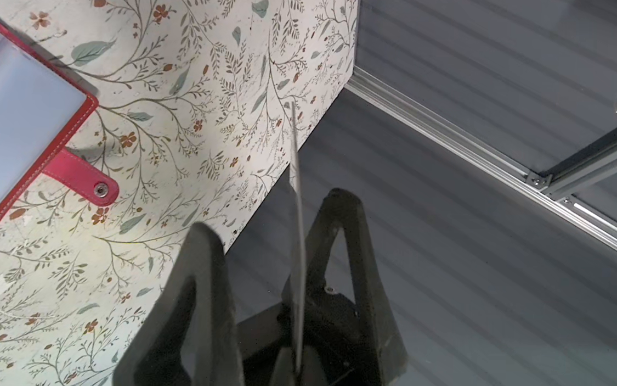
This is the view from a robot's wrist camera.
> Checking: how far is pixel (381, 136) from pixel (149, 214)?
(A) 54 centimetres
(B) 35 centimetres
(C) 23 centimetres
A
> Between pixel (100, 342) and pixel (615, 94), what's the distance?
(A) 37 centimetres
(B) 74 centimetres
B
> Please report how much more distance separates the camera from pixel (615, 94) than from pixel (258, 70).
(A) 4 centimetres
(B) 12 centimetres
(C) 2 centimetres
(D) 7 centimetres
D
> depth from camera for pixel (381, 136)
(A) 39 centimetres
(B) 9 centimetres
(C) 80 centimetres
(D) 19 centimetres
C
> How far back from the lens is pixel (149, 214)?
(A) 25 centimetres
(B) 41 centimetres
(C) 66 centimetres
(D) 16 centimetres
B
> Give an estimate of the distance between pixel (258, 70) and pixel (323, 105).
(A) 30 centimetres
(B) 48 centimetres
A
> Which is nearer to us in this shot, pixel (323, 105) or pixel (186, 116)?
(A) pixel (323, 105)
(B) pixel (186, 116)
B
